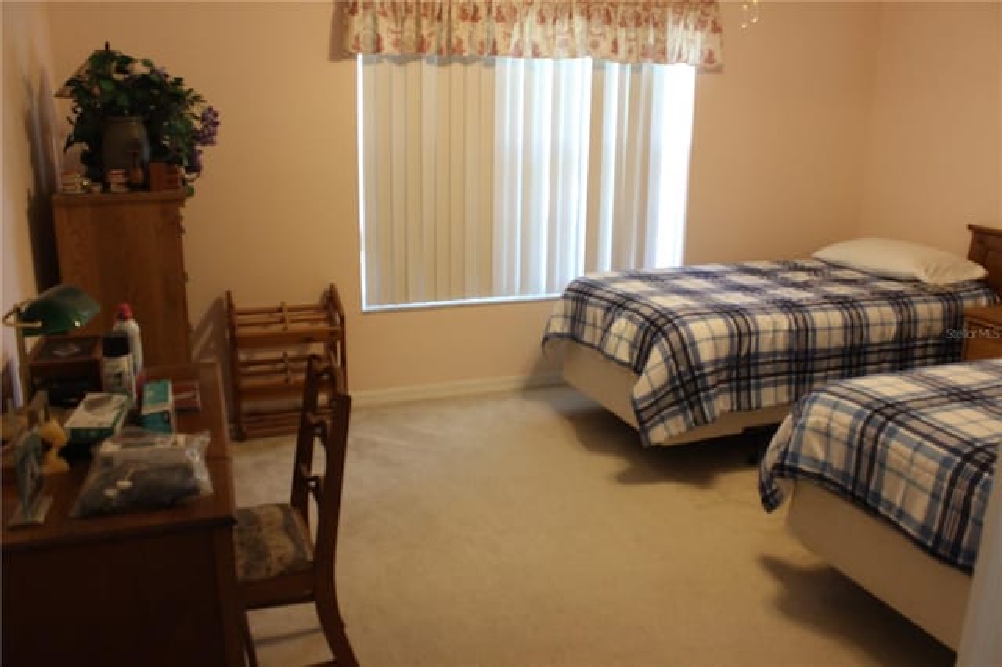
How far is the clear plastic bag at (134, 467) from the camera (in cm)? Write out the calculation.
Edges: (73, 505), (213, 489)
True size ~ 25.5 cm
Apparent size = sqrt((213 - 73)**2 + (505 - 489)**2) = 141 px
Focal length ~ 860 px
Depth = focal length * true size / apparent size = 860 * 25.5 / 141 = 155.5 cm
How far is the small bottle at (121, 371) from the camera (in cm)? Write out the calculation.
Edges: (118, 332), (118, 393)
True size ~ 14.0 cm
Apparent size = 393 - 332 = 61 px
Depth = focal length * true size / apparent size = 860 * 14.0 / 61 = 197.4 cm
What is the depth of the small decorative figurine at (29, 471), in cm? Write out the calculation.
Edges: (36, 428), (29, 524)
True size ~ 17.2 cm
Apparent size = sqrt((36 - 29)**2 + (524 - 428)**2) = 96 px
Depth = focal length * true size / apparent size = 860 * 17.2 / 96 = 154.1 cm
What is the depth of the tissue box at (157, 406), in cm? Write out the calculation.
Edges: (158, 380), (158, 431)
True size ~ 11.3 cm
Apparent size = 431 - 380 = 51 px
Depth = focal length * true size / apparent size = 860 * 11.3 / 51 = 190.5 cm
